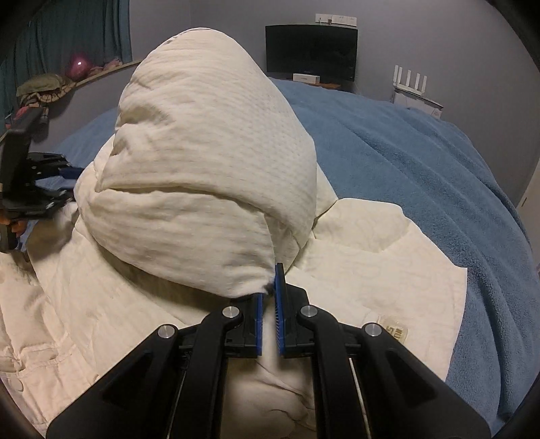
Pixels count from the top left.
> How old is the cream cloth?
Can't tell from a photo.
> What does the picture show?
A gripper is pinching a piece of cream-coloured cloth above a blue-covered surface, with a grey wall and a dark screen behind.
> Hey, which is nearer the camera, the blue blanket located at (421, 162) or the dark monitor located at (311, 52)?
the blue blanket
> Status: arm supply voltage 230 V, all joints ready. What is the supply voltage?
The supply voltage is 230 V.
> Is the surface at (346, 73) nearer to the point the photo was taken from than the surface at (227, 181)? Reply YES or NO.
NO
> What depth would a depth sensor at the camera report for the surface at (319, 104)?
48.9 centimetres
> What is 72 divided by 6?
72 divided by 6 is 12.
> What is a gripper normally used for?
A gripper is used for grasping and holding objects.
